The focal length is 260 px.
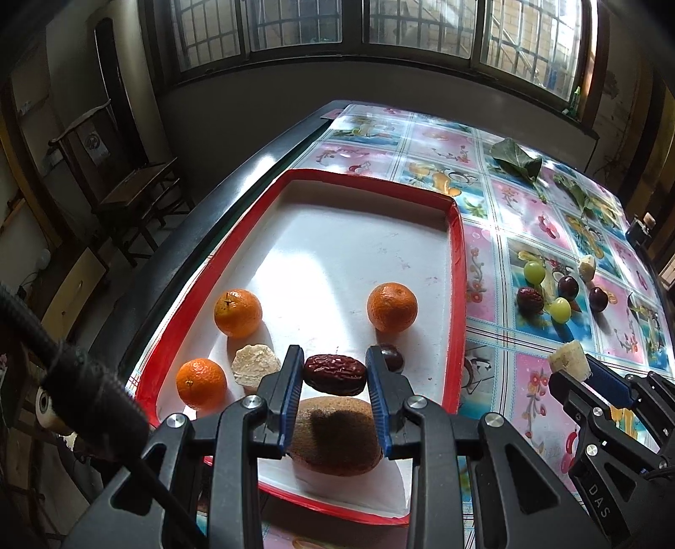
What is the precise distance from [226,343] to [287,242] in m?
0.115

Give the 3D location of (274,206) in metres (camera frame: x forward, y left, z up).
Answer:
(0.277, 0.067, 0.089)

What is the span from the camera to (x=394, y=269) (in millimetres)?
230

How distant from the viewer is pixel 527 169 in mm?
359

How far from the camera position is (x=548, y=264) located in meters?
0.234

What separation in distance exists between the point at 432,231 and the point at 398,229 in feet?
0.127

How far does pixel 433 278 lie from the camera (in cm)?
22.3

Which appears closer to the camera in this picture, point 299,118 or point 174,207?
point 299,118

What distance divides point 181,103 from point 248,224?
1.744m

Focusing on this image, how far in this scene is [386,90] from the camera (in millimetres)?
979

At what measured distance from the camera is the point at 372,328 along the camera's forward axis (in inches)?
7.68

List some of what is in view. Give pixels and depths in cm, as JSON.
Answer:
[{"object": "pale peeled chunk", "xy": [255, 364], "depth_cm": 15.7}, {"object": "kiwi", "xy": [336, 435], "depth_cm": 11.5}, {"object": "wrinkled red date", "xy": [336, 374], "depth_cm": 10.8}, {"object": "wooden chair", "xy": [127, 186], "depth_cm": 95.5}, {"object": "red-rimmed white tray", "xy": [458, 254], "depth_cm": 21.5}]

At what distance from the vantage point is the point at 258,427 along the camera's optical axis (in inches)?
2.83

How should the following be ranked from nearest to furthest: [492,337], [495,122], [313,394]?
[313,394] → [492,337] → [495,122]

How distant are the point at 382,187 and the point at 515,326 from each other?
0.200 m

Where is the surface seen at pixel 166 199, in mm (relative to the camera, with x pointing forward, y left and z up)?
(1454, 1161, 598)

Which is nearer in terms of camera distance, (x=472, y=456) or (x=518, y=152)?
(x=472, y=456)

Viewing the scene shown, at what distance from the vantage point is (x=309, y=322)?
20.0 cm
